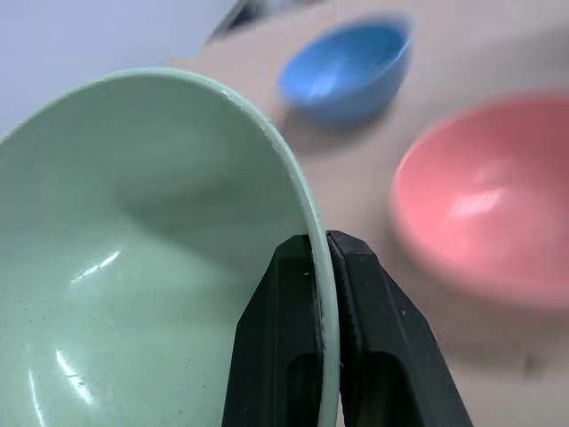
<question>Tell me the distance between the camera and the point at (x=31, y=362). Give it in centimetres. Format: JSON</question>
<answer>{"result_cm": 13.0}</answer>
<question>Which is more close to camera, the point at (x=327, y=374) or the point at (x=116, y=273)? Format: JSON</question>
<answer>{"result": "point at (x=327, y=374)"}</answer>
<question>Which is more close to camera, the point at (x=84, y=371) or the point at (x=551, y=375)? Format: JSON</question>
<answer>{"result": "point at (x=84, y=371)"}</answer>
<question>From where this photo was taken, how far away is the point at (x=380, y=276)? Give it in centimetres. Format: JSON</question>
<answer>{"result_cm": 6.8}</answer>
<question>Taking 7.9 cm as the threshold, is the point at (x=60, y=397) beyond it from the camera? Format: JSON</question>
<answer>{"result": true}</answer>
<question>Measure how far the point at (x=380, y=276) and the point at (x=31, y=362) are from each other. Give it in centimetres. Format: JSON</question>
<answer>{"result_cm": 13.6}</answer>
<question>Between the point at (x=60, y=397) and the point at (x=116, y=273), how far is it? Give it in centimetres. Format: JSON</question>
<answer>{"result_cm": 4.7}</answer>
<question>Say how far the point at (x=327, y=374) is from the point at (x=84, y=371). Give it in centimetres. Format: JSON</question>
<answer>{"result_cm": 11.0}</answer>
